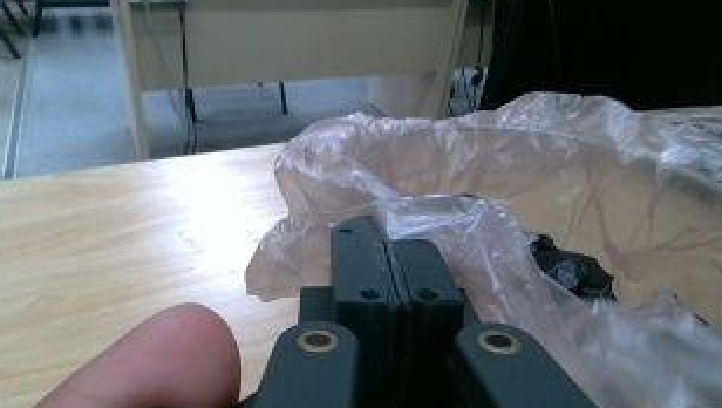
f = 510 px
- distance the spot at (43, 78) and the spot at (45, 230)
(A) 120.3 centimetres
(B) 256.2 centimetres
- (B)
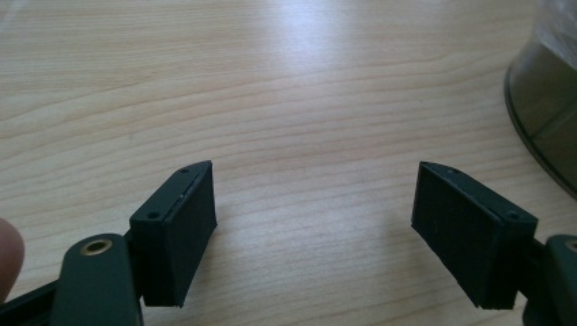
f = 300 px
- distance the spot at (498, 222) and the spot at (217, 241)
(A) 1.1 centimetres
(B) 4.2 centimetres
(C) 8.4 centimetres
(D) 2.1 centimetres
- (C)
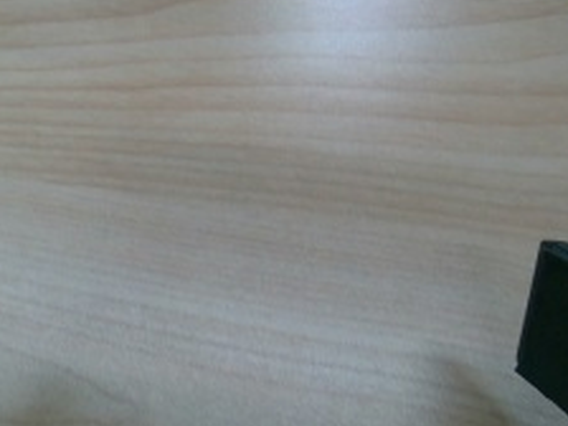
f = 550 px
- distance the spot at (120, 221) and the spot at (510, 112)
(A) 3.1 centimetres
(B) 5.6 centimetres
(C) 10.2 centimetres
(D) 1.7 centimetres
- (C)
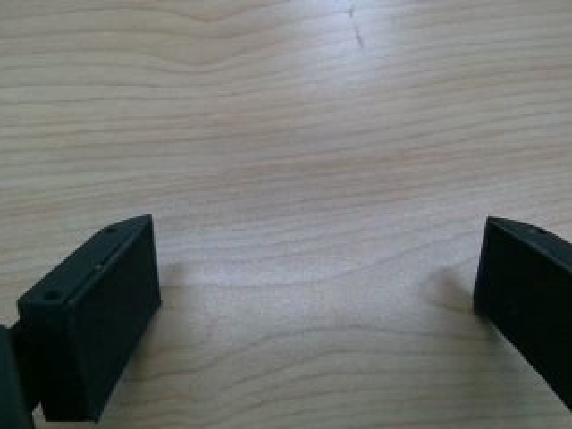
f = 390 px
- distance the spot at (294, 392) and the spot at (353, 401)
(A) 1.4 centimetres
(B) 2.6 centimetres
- (A)
